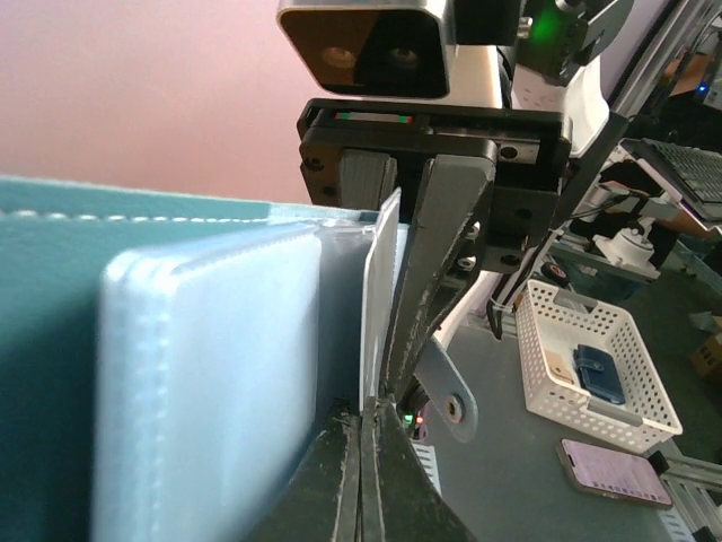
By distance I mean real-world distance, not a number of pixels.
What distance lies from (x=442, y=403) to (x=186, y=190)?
0.67 m

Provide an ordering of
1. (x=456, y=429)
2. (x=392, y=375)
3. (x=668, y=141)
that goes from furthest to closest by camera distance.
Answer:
(x=668, y=141)
(x=456, y=429)
(x=392, y=375)

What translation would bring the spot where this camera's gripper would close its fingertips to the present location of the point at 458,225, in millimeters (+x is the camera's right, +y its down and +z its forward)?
(32, -47, 45)

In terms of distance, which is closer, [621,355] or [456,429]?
[456,429]

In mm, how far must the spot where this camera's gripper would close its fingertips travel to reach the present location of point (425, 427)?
555

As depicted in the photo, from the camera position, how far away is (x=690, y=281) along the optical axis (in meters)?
3.64

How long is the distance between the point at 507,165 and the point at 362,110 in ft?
0.19

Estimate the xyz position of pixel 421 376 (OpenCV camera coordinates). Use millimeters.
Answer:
(26, 43, 176)

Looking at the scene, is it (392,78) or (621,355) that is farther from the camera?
(621,355)

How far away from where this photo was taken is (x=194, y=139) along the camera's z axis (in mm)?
685

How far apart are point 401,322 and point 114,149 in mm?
714

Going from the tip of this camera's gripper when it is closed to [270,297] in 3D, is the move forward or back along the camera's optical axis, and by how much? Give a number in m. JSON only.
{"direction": "back", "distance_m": 0.018}

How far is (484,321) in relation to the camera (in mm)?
861

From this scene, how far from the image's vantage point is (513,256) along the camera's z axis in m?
0.19

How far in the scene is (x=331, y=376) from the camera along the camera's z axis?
0.341ft

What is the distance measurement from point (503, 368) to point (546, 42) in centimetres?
62.8

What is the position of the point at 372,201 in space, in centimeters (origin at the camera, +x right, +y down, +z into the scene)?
(0.5, -2.2, 14.9)

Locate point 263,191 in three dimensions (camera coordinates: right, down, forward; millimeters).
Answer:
(-156, -127, 733)

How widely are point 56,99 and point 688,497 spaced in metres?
1.12

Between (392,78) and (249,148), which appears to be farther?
(249,148)

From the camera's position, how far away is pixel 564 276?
1.12 meters

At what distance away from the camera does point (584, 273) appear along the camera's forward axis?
49.51 inches

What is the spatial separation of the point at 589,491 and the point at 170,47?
84.6 centimetres

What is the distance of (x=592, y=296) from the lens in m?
1.26

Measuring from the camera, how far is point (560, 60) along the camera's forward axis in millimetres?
235

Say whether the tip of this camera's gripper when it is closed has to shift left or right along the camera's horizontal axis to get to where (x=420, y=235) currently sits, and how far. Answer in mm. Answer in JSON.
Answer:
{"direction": "right", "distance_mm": 19}

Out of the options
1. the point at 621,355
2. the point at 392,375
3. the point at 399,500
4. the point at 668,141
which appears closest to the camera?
the point at 399,500
